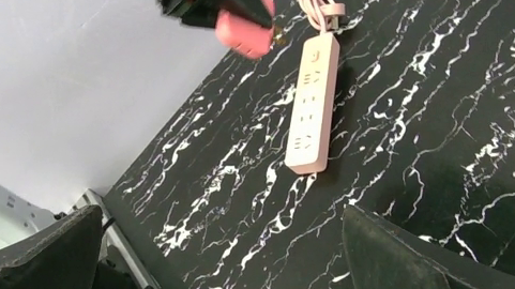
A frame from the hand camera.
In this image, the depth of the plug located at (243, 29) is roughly 0.385 m.
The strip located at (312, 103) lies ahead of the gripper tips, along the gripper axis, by 0.310 m.
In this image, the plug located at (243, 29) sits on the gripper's right.
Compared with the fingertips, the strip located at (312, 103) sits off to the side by 0.110 m to the right.
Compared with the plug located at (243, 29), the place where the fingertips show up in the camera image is lower.
